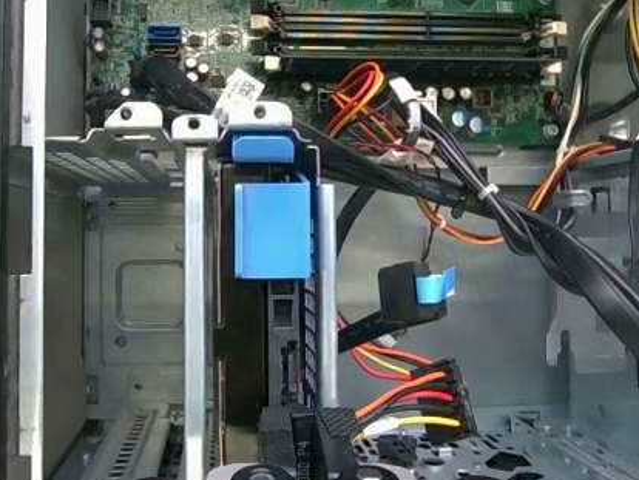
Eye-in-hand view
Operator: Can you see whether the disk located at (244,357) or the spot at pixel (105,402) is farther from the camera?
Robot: The spot at pixel (105,402).
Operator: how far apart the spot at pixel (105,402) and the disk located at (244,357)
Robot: 170 millimetres.
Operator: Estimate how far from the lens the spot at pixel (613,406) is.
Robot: 305 millimetres.
